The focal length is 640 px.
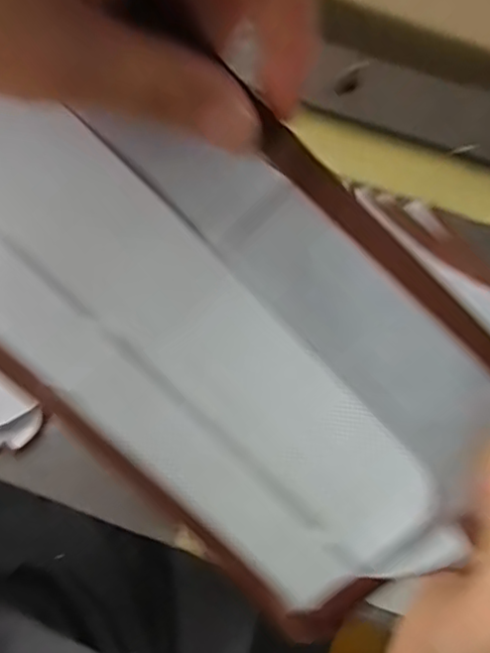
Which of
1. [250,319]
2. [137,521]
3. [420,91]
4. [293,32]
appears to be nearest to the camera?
[293,32]

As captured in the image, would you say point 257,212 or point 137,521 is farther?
point 137,521

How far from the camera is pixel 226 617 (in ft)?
1.686

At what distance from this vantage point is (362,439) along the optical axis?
19.1cm

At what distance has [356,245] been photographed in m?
0.182

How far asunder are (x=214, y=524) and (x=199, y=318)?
68mm

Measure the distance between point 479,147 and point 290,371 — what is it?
283 mm

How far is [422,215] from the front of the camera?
0.405 m

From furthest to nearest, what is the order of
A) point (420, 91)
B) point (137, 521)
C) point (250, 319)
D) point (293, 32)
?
1. point (420, 91)
2. point (137, 521)
3. point (250, 319)
4. point (293, 32)

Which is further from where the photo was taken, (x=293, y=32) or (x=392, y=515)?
(x=392, y=515)

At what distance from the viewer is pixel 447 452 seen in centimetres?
18.7

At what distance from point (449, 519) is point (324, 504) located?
35 mm

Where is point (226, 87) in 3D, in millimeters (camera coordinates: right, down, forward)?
(-5, -57, 166)

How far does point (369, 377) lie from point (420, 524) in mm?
46

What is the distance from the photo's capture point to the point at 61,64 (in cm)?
15.4

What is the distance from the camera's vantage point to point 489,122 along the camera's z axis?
0.413m

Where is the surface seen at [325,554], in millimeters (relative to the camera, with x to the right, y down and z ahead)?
(25, 71, 197)

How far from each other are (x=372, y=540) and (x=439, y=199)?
0.273 meters

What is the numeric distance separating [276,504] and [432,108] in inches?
11.81

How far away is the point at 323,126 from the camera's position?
413 mm

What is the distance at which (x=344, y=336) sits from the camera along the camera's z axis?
18.5cm

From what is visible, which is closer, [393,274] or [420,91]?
[393,274]

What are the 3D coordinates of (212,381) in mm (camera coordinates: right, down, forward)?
(-10, 17, 190)
